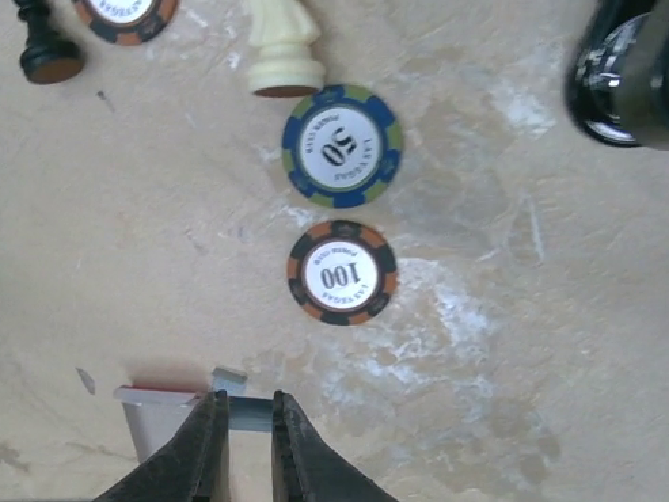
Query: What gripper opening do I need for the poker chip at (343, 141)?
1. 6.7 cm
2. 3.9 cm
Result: 2
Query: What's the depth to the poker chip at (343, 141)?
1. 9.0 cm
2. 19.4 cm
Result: 2
